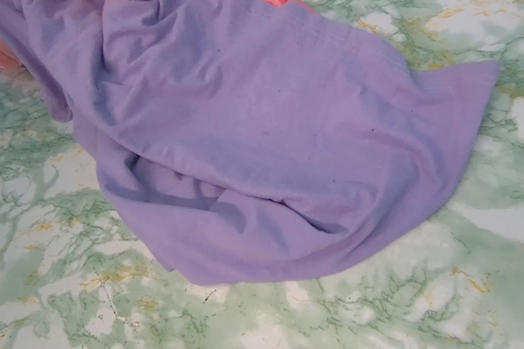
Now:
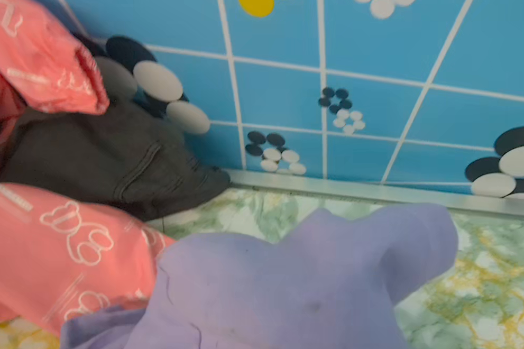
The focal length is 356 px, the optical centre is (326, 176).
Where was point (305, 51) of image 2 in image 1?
out of view
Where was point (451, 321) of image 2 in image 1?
out of view
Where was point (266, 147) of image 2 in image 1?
out of view
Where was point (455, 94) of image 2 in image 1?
out of view
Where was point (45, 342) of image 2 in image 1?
hidden
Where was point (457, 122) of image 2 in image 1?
out of view
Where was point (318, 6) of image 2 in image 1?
out of view
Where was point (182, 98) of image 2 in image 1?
out of view
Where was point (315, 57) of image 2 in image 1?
out of view
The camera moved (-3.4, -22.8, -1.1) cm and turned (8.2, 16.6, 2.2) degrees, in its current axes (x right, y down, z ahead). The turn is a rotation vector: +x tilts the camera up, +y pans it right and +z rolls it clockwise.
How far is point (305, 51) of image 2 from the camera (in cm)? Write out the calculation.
Same point in image 1: out of view, so can't triangulate
Depth by eye ≈ 35.2 cm
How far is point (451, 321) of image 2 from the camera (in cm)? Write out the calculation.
Same point in image 1: out of view, so can't triangulate
Depth by eye ≈ 39.2 cm
